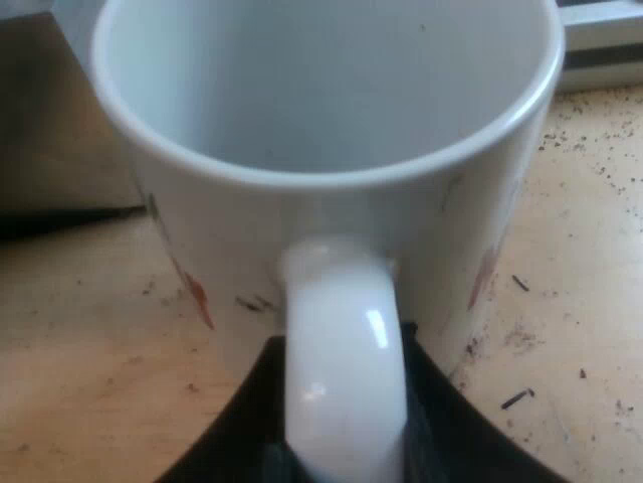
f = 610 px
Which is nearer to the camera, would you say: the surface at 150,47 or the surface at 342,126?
surface at 150,47
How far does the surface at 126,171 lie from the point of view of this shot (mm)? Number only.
213
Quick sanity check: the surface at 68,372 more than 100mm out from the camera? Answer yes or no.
Yes
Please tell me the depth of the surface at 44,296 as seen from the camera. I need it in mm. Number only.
214
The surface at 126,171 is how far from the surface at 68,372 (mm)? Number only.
69
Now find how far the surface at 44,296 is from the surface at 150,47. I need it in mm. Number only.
118
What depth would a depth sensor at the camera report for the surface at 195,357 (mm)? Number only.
189
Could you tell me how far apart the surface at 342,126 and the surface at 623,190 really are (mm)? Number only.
97
